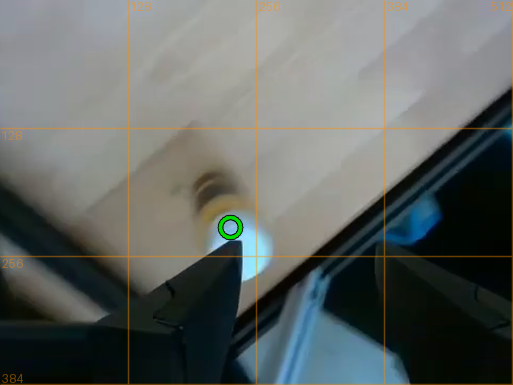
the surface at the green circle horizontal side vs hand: left
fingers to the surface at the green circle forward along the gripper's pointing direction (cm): 4.7
